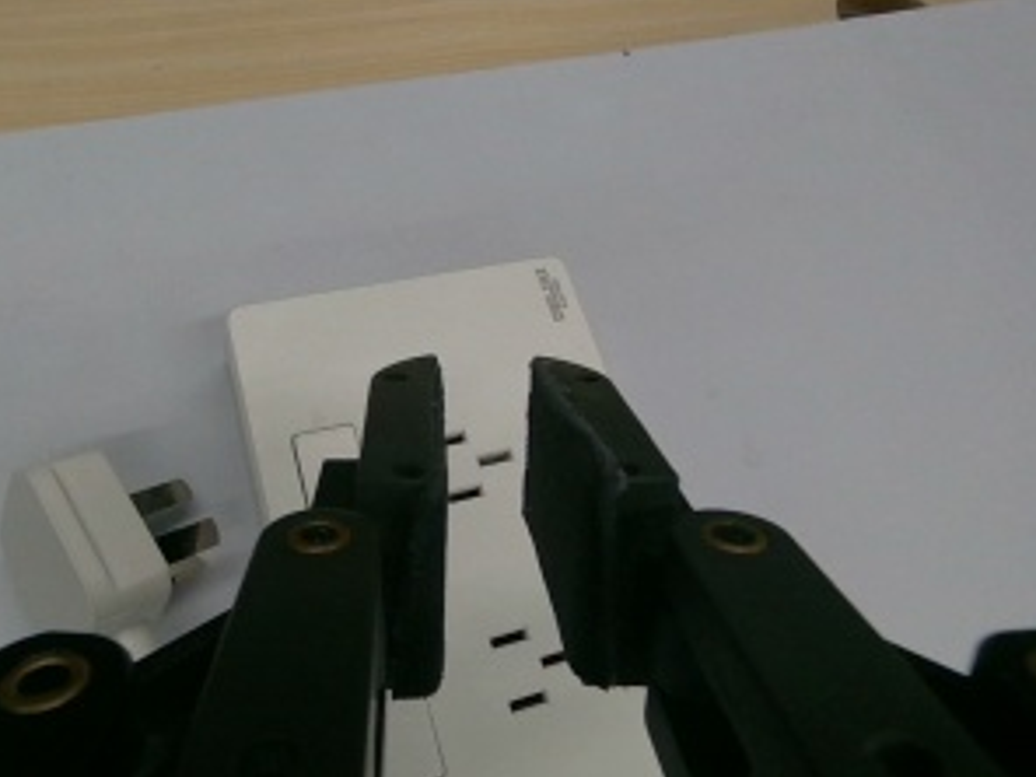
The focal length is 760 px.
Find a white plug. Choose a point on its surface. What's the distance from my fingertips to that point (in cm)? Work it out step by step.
Where the fingertips would meet: pixel (503, 460), depth ≈ 11.2 cm
White plug: pixel (96, 547), depth ≈ 13.5 cm
Forward = object depth − fingertip depth = 13.5 − 11.2 = 2.3 cm
Right of the fingertips ≈ -7.0 cm
Down from the fingertips ≈ 1.7 cm
Total distance = √(forward² + right² + down²) = √(2.3² + (-7.0)² + 1.7²) = 7.6 cm
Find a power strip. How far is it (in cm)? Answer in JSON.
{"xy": [519, 754], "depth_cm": 14.5}
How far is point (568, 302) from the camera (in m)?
0.185
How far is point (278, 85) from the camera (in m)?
0.250
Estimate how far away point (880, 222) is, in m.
0.240
